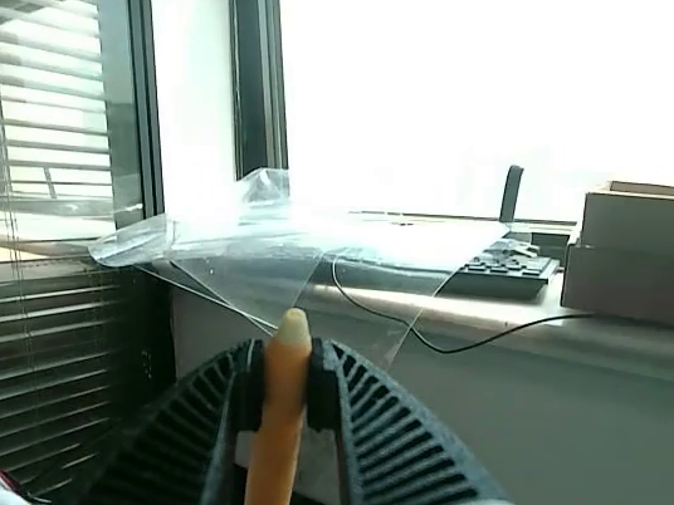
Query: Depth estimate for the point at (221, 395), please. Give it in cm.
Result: I'd estimate 10.9 cm.
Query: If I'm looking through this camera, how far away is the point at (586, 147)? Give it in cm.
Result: The point at (586, 147) sits about 75.9 cm away.
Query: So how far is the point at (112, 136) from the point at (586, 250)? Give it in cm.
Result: The distance is about 71.3 cm.
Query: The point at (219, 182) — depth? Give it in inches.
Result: About 40.7 in.
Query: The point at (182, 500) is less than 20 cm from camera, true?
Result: Yes.
